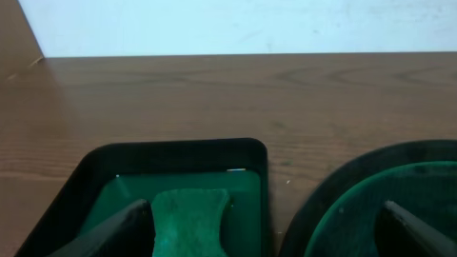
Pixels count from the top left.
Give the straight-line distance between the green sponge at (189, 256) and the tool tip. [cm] 16.7
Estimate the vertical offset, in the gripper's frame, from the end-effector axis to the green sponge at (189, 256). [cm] 13.1 down
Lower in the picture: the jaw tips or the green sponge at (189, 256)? the green sponge at (189, 256)
